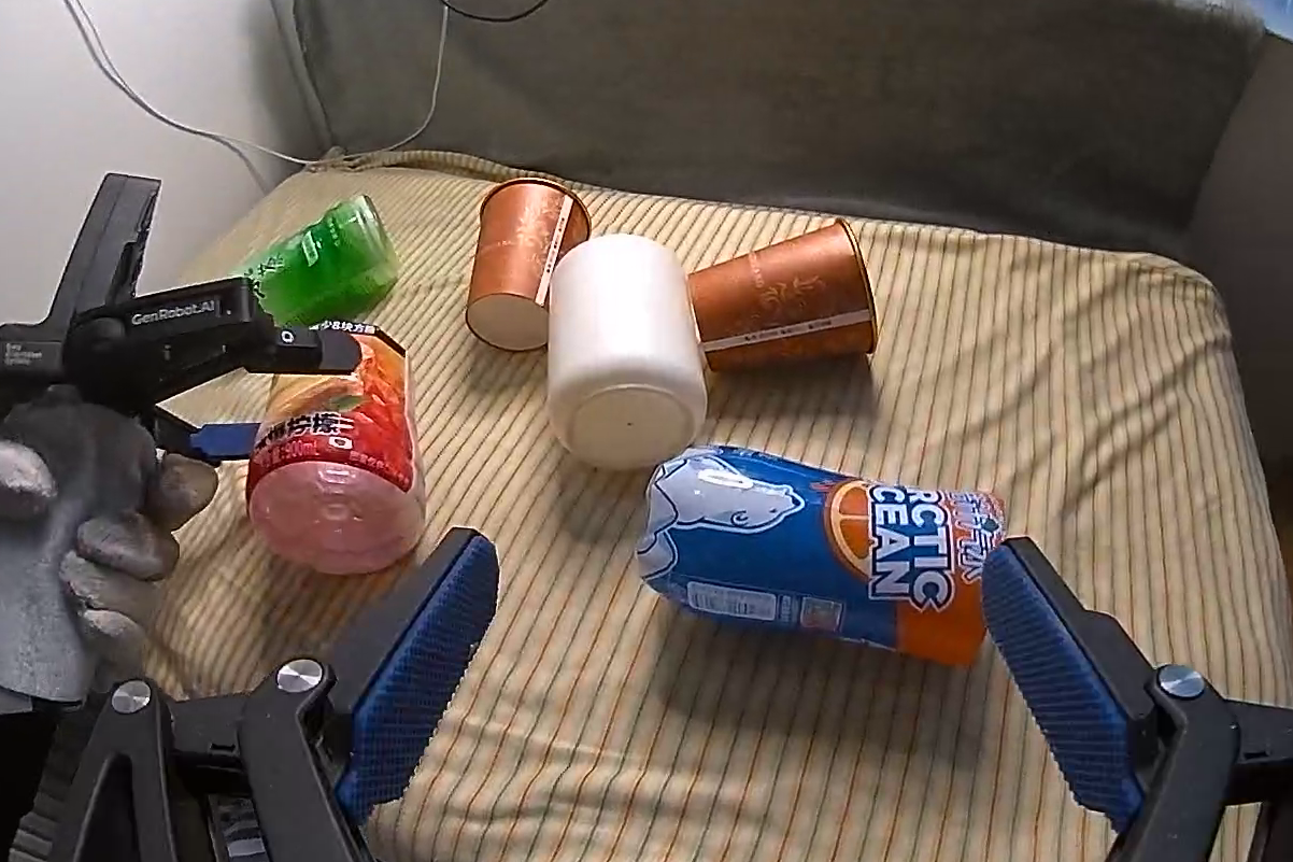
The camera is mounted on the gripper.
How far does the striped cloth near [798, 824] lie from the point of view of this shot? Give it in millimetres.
190 millimetres

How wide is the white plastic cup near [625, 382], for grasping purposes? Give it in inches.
2.7 inches

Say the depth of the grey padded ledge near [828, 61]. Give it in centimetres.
42.8 centimetres

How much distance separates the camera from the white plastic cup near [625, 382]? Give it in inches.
10.5 inches

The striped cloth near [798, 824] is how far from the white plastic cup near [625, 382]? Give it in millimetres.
184 millimetres

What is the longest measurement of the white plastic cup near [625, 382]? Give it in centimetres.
11.3 centimetres

